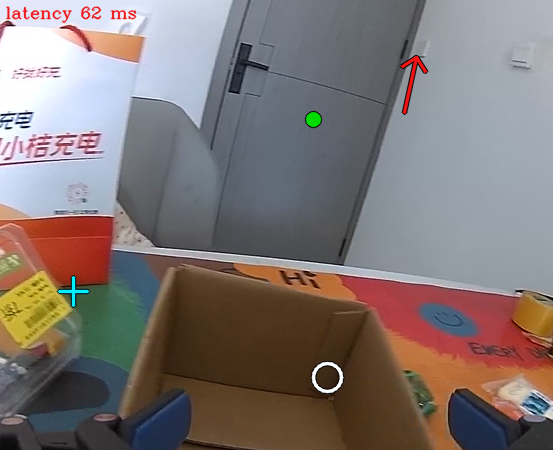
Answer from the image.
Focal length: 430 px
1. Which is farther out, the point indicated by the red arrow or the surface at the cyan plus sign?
the point indicated by the red arrow
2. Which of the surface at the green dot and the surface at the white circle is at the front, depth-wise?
the surface at the white circle
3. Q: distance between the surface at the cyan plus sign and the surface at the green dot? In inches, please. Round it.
67 in
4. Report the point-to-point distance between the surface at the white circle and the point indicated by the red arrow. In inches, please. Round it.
75 in
